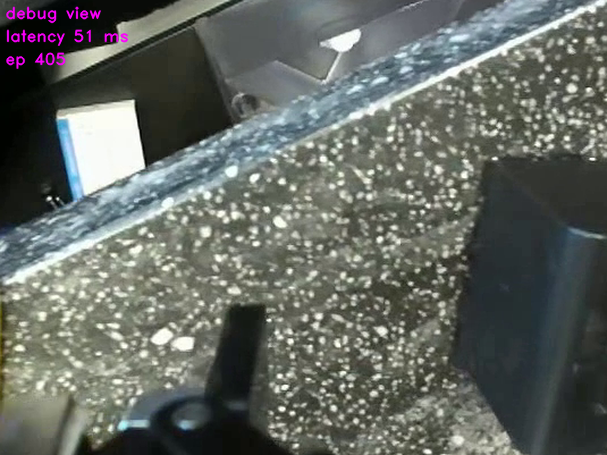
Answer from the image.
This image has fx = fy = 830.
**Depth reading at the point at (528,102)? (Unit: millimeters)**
257 millimetres.

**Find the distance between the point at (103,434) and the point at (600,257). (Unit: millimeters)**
164 millimetres.

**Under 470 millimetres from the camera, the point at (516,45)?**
Yes.

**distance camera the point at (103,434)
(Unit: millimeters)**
270 millimetres.

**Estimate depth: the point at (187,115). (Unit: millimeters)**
626 millimetres.

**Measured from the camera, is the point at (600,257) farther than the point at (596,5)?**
No.

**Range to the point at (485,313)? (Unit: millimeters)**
260 millimetres.

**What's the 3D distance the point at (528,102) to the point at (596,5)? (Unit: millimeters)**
35 millimetres.

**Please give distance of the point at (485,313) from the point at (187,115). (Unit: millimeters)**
409 millimetres.

